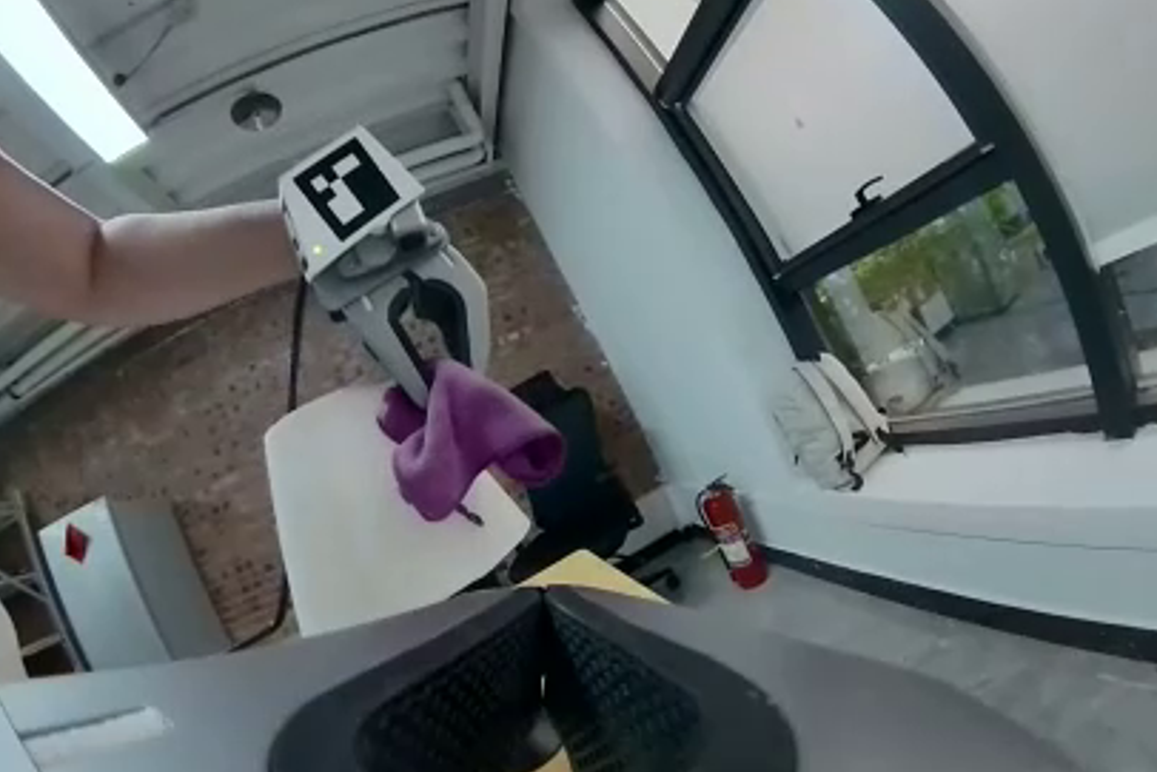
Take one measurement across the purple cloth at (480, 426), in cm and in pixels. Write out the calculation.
Actual size ≈ 9.5 cm
Edge pixels: (394, 457), (531, 409)
Size in the image = sqrt((531 - 394)^2 + (457 - 409)^2) = 145 px
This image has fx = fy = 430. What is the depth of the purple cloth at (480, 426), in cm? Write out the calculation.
Distance from the camera = focal length * actual size / size in the image = 430 * 9.5 / 145 = 28.2 cm
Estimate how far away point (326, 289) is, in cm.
28.0
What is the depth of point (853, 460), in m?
1.10
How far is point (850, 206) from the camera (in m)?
1.04
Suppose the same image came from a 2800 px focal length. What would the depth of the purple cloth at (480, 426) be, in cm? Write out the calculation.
Distance from the camera = focal length * actual size / size in the image = 2800 * 9.5 / 145 = 183.4 cm
